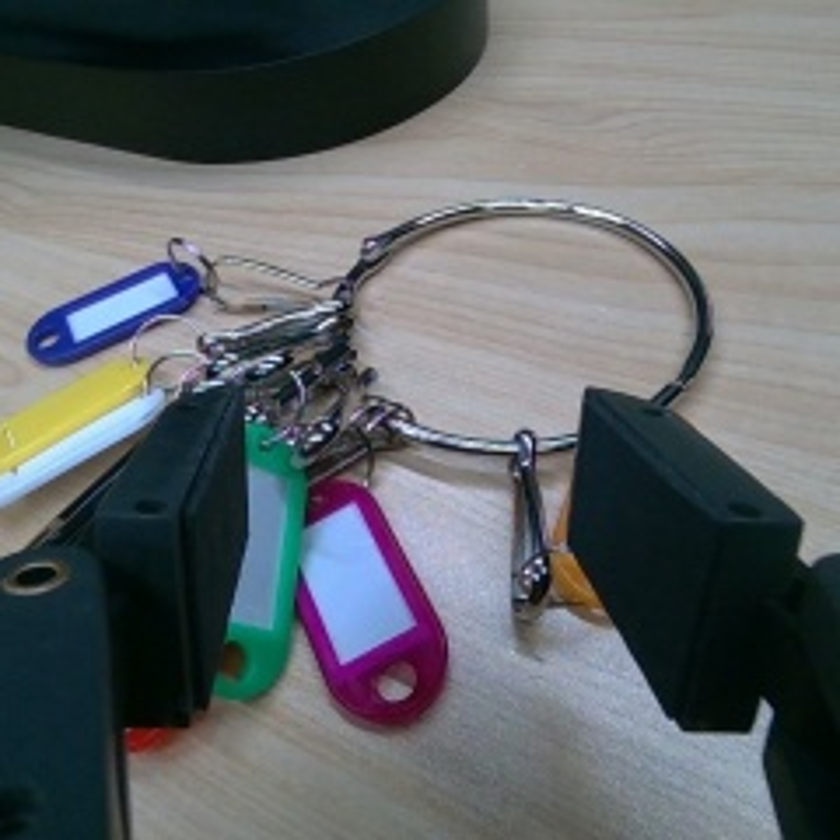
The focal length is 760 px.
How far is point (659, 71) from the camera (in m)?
0.242
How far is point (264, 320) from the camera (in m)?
0.190
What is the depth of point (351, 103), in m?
0.229
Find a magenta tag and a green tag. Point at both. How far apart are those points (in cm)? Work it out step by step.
Magenta tag: at (379, 638), depth ≈ 12.9 cm
Green tag: at (260, 631), depth ≈ 13.0 cm
Difference across the image ≈ 2.0 cm
Depth difference = 13.0 - 12.9 = 0.1 cm
Straight-line distance = √(difference across the image² + depth difference²) = √(2.0² + 0.1²) = 2.0 cm
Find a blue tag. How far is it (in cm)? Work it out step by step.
Location: (96, 323)
Edges: (29, 351), (199, 276)
Apparent size = √((199 - 29)² + (351 - 276)²) = 186 px
True size ≈ 4.8 cm
Distance from the camera = focal length · true size / apparent size = 760 · 4.8 / 186 = 19.6 cm
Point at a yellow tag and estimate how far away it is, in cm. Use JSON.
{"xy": [110, 386], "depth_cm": 17.3}
